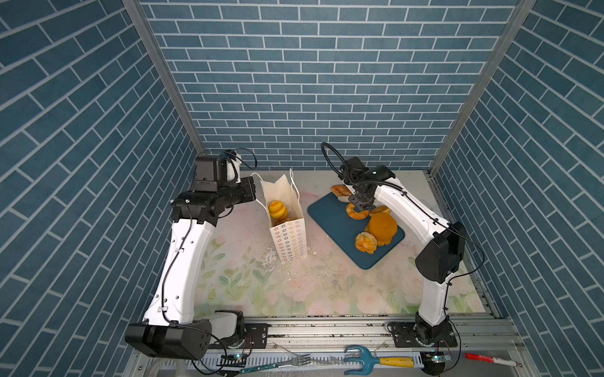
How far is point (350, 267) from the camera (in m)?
0.910
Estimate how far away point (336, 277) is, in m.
0.881
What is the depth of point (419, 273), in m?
0.563
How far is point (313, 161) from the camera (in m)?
1.238
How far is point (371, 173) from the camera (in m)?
0.620
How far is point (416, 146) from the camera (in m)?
1.170
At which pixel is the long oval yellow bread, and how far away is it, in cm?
(278, 212), 89.9 cm
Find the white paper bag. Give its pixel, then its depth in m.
(287, 222), 0.726 m
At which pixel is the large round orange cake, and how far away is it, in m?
(383, 226), 0.923 m
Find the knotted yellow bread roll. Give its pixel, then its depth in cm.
(366, 242), 89.3 cm
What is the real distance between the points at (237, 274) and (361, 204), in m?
0.546
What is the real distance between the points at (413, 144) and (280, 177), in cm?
71.4
